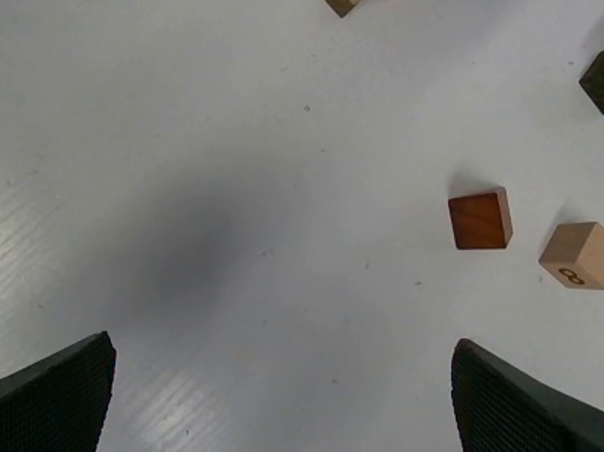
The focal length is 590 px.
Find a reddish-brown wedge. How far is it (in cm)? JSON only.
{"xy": [480, 220], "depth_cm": 31.3}
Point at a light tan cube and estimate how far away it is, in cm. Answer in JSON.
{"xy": [580, 255], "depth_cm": 33.4}
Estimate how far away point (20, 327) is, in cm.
25.3
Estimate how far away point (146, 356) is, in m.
0.273
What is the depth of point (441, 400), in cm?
33.5
